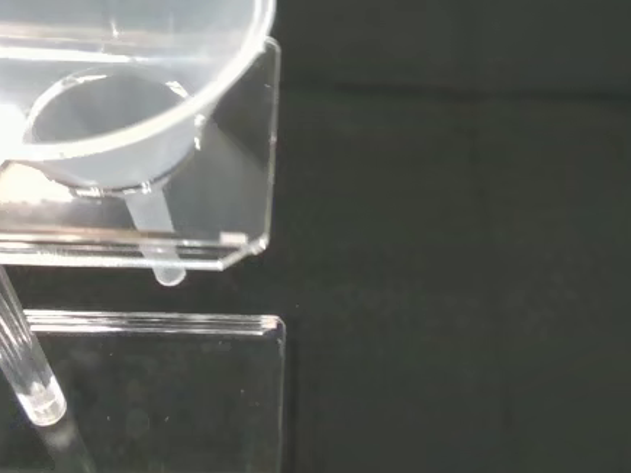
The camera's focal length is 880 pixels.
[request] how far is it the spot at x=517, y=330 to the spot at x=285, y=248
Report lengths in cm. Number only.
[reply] 12.0
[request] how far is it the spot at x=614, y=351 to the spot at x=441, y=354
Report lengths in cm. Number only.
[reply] 8.1
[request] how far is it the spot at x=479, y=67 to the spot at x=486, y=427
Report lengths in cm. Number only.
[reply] 22.9
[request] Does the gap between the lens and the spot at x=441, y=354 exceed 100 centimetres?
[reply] No
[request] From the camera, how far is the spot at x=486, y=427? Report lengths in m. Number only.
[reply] 0.390
